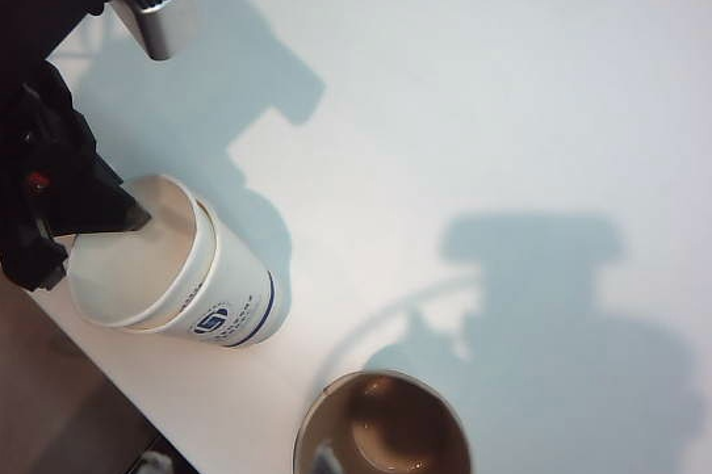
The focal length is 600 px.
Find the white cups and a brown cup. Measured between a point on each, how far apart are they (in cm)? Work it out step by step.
White cups: at (206, 288), depth ≈ 26.3 cm
Brown cup: at (390, 452), depth ≈ 32.8 cm
Offset in the image plane ≈ 13.2 cm
Depth offset = 32.8 − 26.3 = 6.5 cm
Distance = √(offset in the image plane² + depth offset²) = √(13.2² + 6.5²) = 14.7 cm
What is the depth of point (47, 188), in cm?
23.9
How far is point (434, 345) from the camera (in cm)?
34.0
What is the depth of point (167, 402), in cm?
37.4
